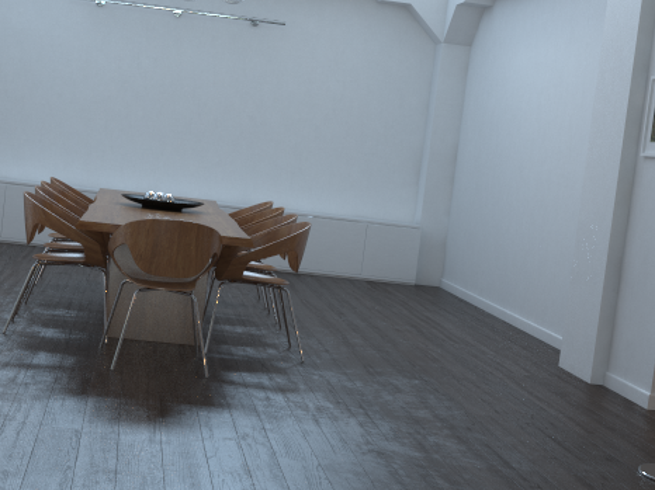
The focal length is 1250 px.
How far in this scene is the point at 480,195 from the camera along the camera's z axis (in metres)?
12.1

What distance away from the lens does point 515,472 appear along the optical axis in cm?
545

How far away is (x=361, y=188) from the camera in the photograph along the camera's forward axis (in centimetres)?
1333

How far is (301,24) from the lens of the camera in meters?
13.1

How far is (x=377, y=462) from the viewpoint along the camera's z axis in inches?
209

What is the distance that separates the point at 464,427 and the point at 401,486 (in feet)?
4.39

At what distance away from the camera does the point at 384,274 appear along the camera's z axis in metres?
13.0

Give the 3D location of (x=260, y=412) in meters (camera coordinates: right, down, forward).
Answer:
(-0.32, 0.81, 6.01)

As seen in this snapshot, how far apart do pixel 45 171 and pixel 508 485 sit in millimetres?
8623

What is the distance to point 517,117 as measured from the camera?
11190mm

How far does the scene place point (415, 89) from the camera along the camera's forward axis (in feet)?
43.7

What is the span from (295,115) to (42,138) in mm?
2649

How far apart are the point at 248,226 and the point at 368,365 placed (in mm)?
1712

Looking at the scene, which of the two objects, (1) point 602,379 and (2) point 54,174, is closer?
(1) point 602,379

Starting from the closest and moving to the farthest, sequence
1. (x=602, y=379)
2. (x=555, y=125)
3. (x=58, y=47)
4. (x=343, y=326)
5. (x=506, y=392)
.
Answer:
(x=506, y=392)
(x=602, y=379)
(x=343, y=326)
(x=555, y=125)
(x=58, y=47)

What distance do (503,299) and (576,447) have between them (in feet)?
16.3

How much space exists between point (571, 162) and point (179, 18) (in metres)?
4.96

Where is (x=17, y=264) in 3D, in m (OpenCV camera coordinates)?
(-2.68, 0.17, 10.70)

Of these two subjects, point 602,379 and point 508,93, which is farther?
point 508,93

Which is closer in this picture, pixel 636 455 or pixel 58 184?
pixel 636 455

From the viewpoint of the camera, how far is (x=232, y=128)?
42.8 feet

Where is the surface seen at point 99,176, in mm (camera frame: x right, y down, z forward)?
(-2382, -718, 12903)

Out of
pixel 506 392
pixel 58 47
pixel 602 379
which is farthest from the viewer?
pixel 58 47
